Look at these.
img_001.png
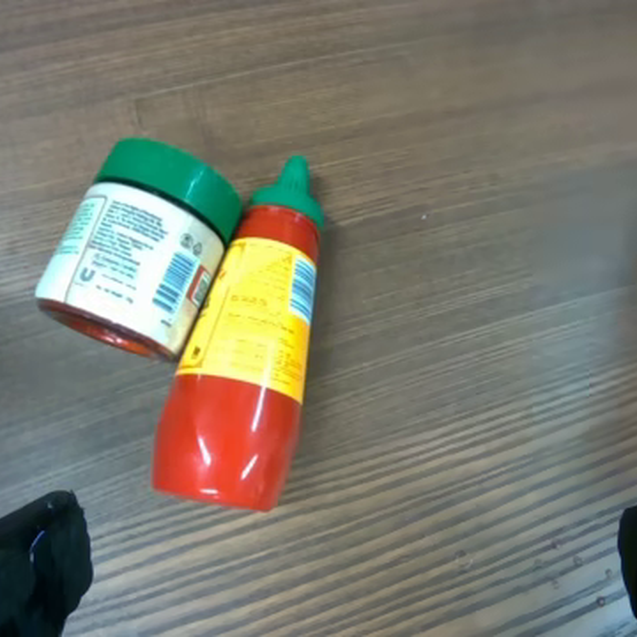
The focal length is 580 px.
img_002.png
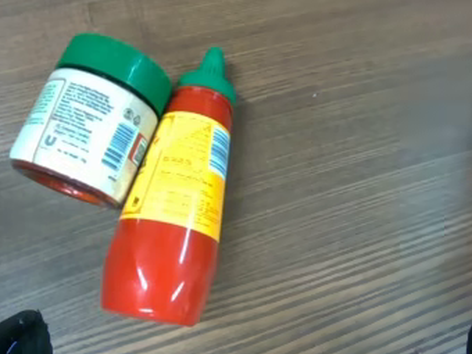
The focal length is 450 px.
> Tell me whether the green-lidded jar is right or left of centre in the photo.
left
